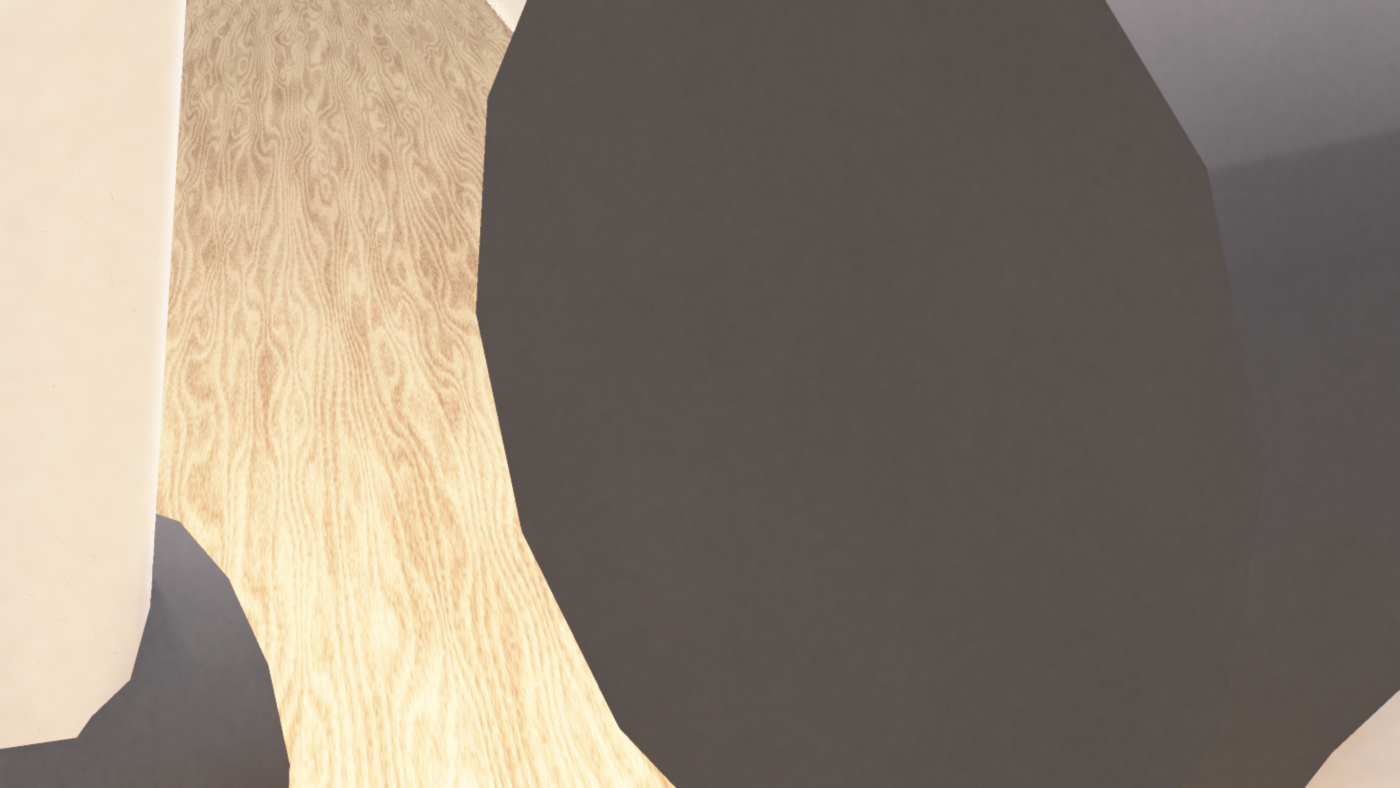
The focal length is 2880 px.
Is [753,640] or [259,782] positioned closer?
[753,640]

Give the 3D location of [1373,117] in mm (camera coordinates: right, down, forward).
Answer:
(47, -19, 202)

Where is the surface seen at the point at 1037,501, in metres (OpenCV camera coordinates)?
(0.024, 0.008, 0.209)

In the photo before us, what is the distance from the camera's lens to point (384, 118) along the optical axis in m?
2.61

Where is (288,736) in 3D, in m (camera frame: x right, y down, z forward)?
(-0.146, 0.122, 1.025)

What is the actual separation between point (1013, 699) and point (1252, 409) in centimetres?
3.5

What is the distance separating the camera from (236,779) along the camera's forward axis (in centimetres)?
57.3

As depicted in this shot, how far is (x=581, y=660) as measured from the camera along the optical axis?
108.9 cm

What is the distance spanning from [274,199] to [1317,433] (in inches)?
80.41

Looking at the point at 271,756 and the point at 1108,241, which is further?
the point at 271,756

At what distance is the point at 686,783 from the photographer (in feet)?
0.82

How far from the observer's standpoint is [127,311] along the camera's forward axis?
20.49 inches

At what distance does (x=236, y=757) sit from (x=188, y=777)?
1.1 centimetres

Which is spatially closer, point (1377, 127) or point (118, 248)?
point (1377, 127)

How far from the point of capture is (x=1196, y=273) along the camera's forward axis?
19.3 cm

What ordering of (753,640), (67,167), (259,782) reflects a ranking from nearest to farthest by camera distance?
(753,640), (67,167), (259,782)

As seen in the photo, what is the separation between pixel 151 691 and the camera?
56.4 centimetres

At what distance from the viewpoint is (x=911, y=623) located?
8.75 inches

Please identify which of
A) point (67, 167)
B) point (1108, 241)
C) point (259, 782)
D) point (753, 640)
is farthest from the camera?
point (259, 782)

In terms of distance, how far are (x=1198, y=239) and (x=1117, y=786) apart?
0.04m

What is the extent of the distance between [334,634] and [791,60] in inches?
36.88

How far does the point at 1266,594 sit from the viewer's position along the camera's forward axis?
0.645 feet

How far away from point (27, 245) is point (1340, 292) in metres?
0.34
